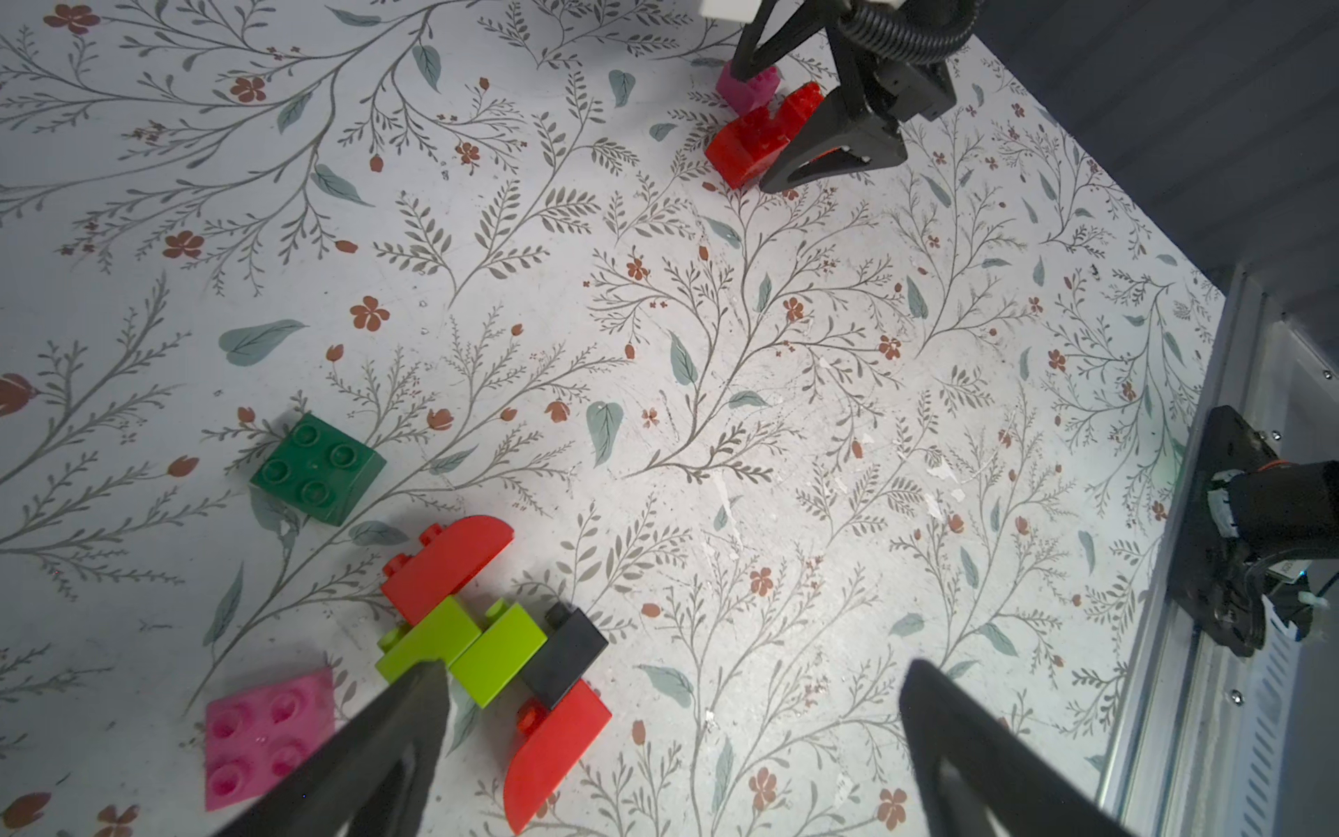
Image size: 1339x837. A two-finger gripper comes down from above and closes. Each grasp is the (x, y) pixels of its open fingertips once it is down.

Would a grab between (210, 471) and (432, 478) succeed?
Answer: Yes

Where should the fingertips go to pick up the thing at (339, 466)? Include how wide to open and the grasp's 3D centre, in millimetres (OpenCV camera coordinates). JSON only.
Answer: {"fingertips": [[268, 439], [386, 505]], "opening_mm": 54, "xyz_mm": [-146, 23, 201]}

